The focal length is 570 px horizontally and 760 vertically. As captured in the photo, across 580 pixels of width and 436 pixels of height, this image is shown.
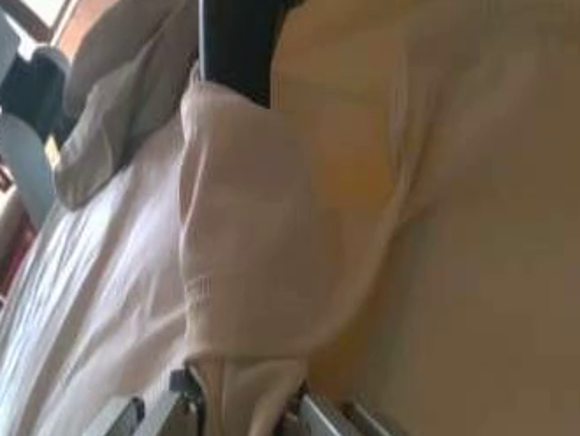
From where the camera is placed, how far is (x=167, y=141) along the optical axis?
0.896 m

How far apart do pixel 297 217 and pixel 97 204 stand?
0.909 m

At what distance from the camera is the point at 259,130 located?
206mm

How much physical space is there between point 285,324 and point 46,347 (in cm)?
78.3

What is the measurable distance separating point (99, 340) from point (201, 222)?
59.0cm

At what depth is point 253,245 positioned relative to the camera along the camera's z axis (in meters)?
0.196

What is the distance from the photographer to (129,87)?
3.222 feet

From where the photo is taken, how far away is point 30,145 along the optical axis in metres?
1.469

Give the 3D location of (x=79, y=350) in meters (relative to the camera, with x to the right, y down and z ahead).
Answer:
(-0.292, 0.138, 0.760)

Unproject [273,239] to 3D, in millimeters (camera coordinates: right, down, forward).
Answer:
(-7, 6, 198)

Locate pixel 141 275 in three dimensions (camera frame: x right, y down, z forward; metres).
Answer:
(-0.191, 0.055, 0.709)

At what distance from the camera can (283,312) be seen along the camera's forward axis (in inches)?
7.58

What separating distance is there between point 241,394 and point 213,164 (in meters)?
0.061

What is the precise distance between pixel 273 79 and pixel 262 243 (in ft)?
0.241

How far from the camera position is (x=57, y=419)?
2.342ft

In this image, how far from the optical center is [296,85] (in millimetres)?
252

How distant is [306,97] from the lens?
0.253 meters

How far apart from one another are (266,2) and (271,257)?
0.289 feet
